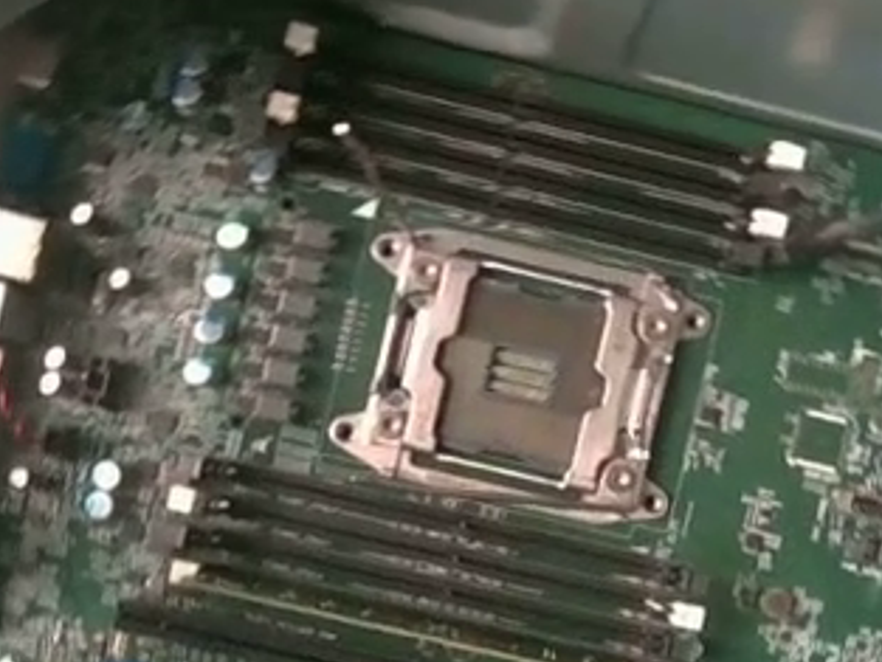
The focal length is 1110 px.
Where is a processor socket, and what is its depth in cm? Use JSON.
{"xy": [522, 370], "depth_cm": 33.5}
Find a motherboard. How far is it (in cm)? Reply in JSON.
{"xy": [466, 477], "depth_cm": 33.5}
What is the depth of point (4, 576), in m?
0.335
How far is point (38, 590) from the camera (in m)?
0.335
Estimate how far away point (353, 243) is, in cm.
33.5
